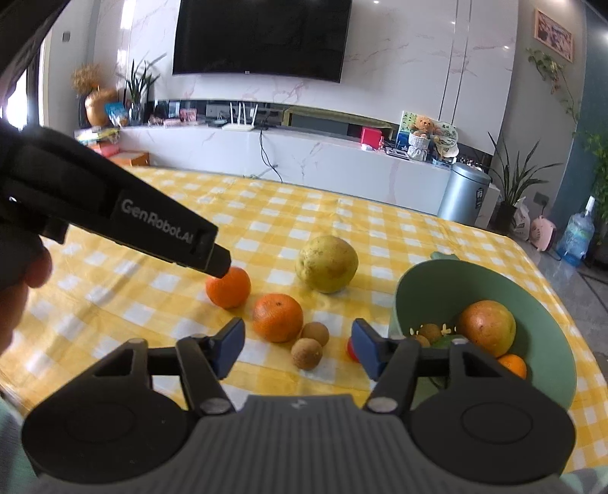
point (x=158, y=31) depth estimate ... 1466mm.
nearer item, point (x=537, y=315) vs point (x=405, y=205) ... Point (x=537, y=315).
the green bowl at (x=437, y=281) camera range ... 262mm.
point (x=341, y=311) minus point (x=306, y=330) depth ... 51mm.
distance point (x=405, y=205) to the green bowl at (x=437, y=281) ... 1575mm.
point (x=198, y=22) or point (x=275, y=324) farther away ... Point (x=198, y=22).
3D distance between point (x=198, y=22) and point (x=158, y=31) ... 436mm.
line length point (x=537, y=315) to point (x=306, y=330) ... 244mm.
